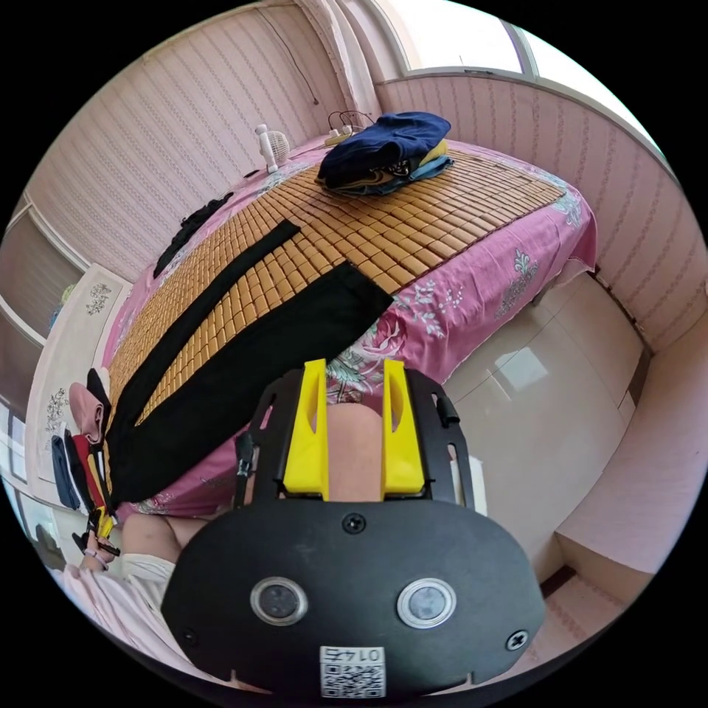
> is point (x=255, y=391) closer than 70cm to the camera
yes
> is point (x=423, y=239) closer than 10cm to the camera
no
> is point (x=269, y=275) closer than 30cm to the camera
no
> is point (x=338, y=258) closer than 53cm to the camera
yes
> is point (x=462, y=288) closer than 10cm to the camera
no
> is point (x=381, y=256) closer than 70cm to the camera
yes
